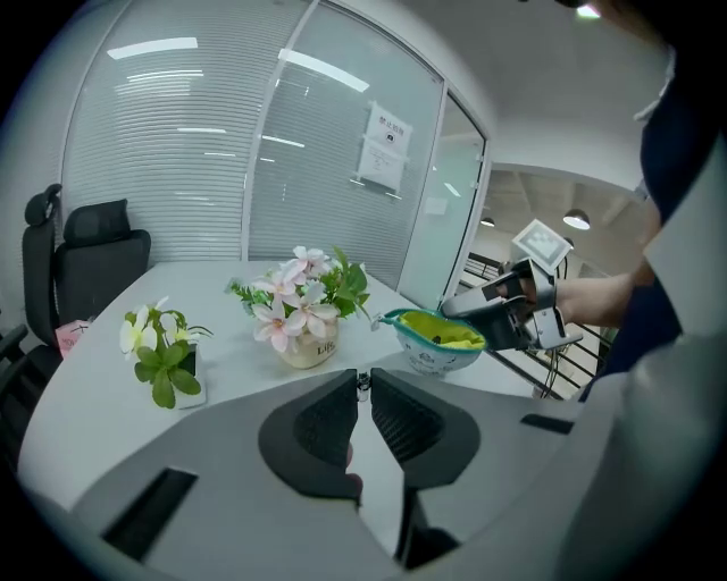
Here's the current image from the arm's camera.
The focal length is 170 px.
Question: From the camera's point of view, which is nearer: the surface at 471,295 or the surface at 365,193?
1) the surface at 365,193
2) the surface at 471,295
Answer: 2

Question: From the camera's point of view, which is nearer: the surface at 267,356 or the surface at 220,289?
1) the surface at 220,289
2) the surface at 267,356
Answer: 2

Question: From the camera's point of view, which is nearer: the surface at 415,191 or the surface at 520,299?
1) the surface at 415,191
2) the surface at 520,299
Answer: 2

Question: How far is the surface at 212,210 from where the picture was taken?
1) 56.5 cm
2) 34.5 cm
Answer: 1

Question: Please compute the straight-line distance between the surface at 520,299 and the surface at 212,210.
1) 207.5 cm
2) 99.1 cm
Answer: 2

